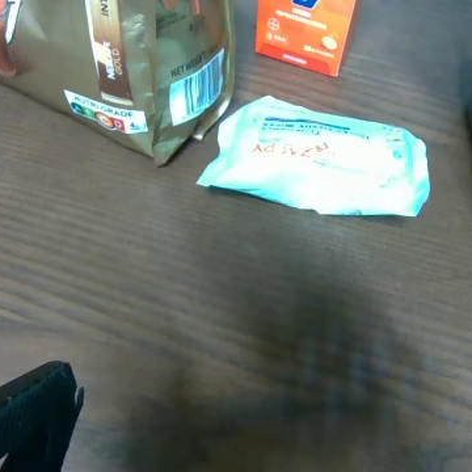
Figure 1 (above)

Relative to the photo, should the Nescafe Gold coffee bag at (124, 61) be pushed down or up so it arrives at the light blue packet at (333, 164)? Down
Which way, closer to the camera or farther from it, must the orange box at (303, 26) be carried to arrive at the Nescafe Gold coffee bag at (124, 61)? Closer
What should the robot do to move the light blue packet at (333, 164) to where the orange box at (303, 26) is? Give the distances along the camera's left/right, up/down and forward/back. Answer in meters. Left: 0.01 m, then up: 0.11 m, then forward: 0.07 m
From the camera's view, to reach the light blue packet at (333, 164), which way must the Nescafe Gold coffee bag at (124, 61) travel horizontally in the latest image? Right
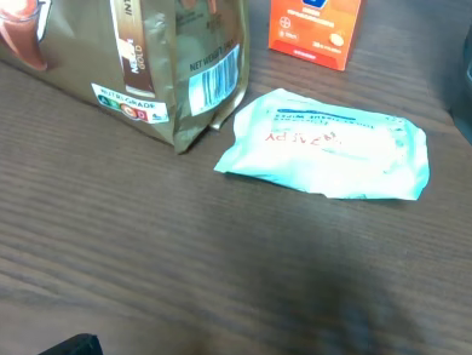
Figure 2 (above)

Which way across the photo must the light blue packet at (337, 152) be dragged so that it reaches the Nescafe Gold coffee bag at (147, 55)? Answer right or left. Left
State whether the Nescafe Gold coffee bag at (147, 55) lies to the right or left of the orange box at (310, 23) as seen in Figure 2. Left
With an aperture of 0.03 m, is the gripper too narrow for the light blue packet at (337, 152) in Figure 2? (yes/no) Yes
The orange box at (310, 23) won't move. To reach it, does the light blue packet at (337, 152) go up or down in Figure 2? Up
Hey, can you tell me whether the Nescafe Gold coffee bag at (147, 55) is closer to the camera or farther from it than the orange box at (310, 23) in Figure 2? Closer
